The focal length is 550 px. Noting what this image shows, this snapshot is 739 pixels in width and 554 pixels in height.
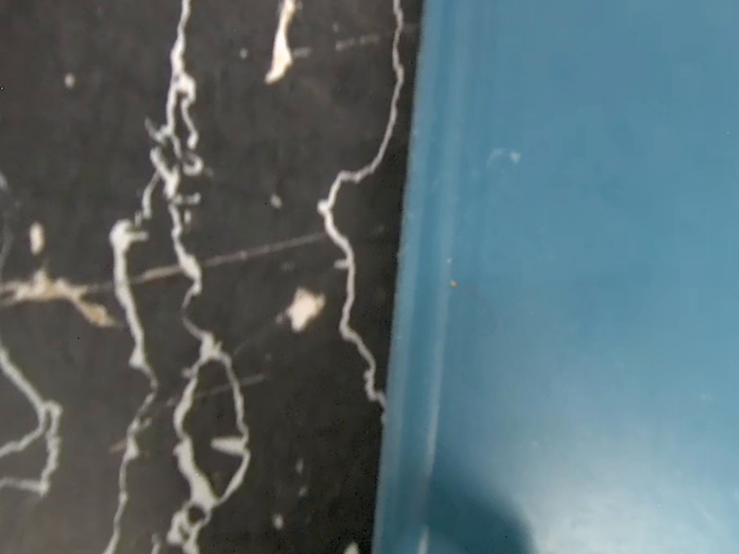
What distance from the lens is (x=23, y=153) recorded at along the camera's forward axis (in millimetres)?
96

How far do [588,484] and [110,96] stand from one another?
0.340ft

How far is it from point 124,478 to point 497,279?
0.228 feet

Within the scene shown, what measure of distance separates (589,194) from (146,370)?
0.083m

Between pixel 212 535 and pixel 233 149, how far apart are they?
0.061m

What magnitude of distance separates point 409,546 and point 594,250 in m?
0.061

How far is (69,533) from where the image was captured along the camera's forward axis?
95 mm

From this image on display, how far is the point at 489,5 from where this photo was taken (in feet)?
0.328

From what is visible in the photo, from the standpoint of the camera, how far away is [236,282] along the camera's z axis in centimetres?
9.8

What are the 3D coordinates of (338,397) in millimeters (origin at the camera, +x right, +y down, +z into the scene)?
(-5, 20, 98)

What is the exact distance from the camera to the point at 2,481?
0.094 m

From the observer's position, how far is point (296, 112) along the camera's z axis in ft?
0.326

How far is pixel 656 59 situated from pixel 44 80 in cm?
10.6

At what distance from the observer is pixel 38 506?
9.5 centimetres

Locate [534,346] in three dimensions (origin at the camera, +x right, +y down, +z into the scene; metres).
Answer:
(0.031, 0.012, 0.098)

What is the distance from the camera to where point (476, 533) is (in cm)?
9.5

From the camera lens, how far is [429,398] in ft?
0.316

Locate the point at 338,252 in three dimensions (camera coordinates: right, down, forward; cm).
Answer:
(-0.5, -0.4, 9.9)
